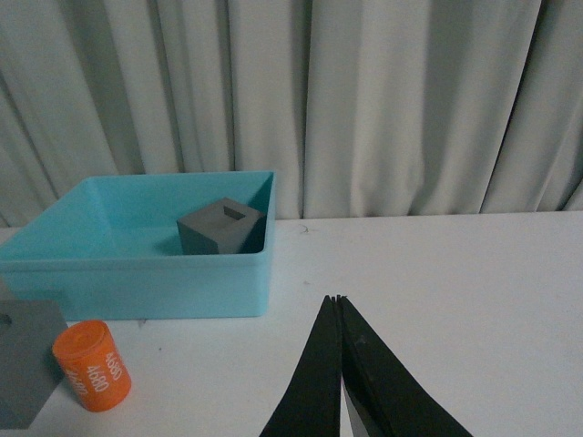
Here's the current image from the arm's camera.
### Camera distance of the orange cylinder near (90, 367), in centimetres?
31.9 centimetres

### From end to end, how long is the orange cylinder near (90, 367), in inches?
3.6 inches

